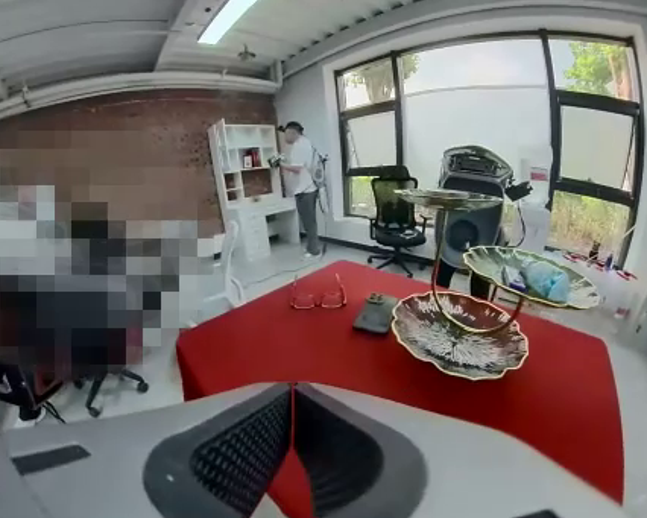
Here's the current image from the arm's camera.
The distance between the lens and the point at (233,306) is 122 centimetres.
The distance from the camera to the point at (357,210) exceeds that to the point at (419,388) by 332 centimetres.
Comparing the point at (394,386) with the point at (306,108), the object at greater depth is the point at (306,108).
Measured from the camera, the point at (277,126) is 364 centimetres away.
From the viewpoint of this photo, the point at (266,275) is 268 centimetres away.
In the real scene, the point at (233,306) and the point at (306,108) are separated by 325 centimetres, point to point.
